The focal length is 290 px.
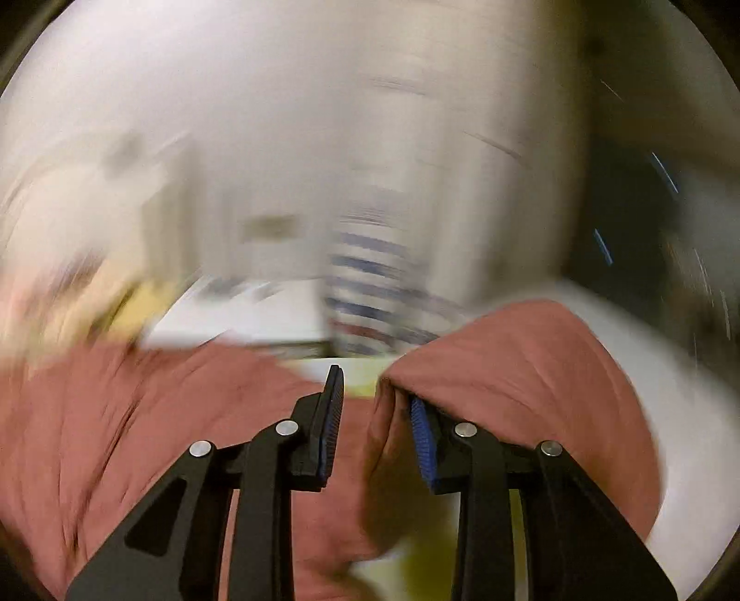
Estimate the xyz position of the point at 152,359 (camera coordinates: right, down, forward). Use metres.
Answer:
(-0.265, 0.064, 0.263)

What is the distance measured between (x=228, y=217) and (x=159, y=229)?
31.0 cm

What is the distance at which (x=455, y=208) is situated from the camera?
38.8cm

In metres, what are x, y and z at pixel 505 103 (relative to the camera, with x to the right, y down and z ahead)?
(0.289, -0.443, 0.453)

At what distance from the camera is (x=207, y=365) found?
0.270 metres

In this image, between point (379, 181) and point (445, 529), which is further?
point (379, 181)

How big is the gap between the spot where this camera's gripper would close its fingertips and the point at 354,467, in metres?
0.099

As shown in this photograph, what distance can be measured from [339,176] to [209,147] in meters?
0.487

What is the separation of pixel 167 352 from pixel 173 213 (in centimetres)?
84.4

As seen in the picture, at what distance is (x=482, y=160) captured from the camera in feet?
1.205

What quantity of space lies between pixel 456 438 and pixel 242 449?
6.1cm

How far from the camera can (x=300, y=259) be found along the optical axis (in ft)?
3.322

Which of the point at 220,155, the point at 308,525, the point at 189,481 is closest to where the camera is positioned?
the point at 189,481

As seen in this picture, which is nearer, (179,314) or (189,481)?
(189,481)

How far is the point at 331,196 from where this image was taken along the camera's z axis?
36.67 inches

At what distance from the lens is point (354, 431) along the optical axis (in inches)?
8.47

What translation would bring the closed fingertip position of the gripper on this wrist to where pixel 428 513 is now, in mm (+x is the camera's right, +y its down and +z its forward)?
(38, 109, 29)

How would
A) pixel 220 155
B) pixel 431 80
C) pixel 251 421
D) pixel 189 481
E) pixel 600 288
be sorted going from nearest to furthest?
pixel 189 481 → pixel 251 421 → pixel 431 80 → pixel 600 288 → pixel 220 155

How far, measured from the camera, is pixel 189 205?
833mm

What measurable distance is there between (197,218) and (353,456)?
1.020 metres

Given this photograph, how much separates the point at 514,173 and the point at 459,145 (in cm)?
28.2

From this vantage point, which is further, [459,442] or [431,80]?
[431,80]

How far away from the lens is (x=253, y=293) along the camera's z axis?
30.00 inches

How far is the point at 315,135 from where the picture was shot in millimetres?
813

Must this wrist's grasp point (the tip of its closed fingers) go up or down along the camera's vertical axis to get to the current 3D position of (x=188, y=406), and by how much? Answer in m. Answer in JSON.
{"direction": "down", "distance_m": 0.058}

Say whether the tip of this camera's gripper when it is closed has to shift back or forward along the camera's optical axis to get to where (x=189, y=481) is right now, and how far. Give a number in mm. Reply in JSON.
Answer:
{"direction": "back", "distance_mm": 80}

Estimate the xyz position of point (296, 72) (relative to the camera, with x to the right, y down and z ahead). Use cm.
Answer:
(-25.4, -77.7, 68.1)
